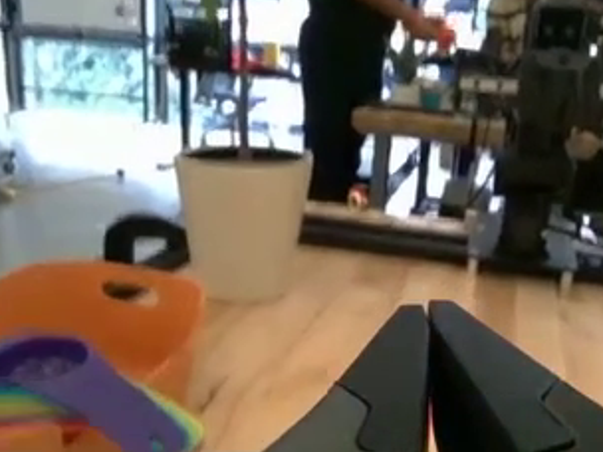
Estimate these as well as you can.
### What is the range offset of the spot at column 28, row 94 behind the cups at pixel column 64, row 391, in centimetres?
From the camera, the spot at column 28, row 94 is more distant than the cups at pixel column 64, row 391 by 486.3 centimeters.

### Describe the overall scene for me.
A wooden tabletop has an orange basket with colorful measuring cups or scoops at the left and a large pale plant pot behind it. In the blurry background, a person in dark clothes stands near a cluttered workbench, with bright windows behind. Dark gripper fingers show at the bottom of the frame.

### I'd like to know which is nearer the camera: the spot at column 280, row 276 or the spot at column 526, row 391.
Between the spot at column 526, row 391 and the spot at column 280, row 276, the nearer to the camera turns out to be the spot at column 526, row 391.

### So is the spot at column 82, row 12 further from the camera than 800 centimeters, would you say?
no

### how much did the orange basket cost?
Can't tell from the photo.

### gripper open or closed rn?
Looks closed, or very nearly.

